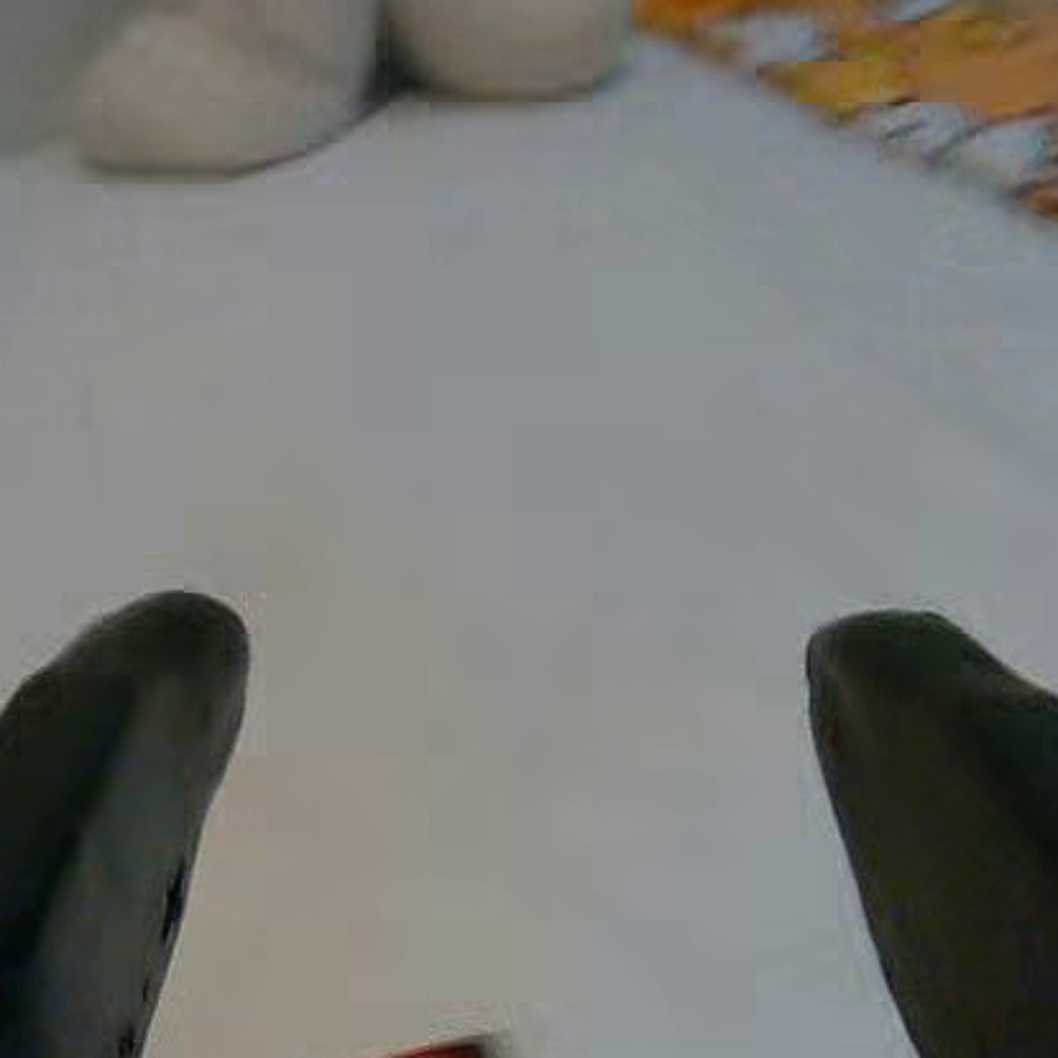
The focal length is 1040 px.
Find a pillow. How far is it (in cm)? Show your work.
Position in the image: (494, 16)
Endpoints: (387, 19), (629, 19)
Size in pixels = 629 - 387 = 242 px
Actual size ≈ 20.3 cm
Depth = focal length · actual size / size in pixels = 1040 · 20.3 / 242 = 87.2 cm
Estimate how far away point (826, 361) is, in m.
0.500
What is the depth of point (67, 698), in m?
0.076
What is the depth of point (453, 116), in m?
0.861
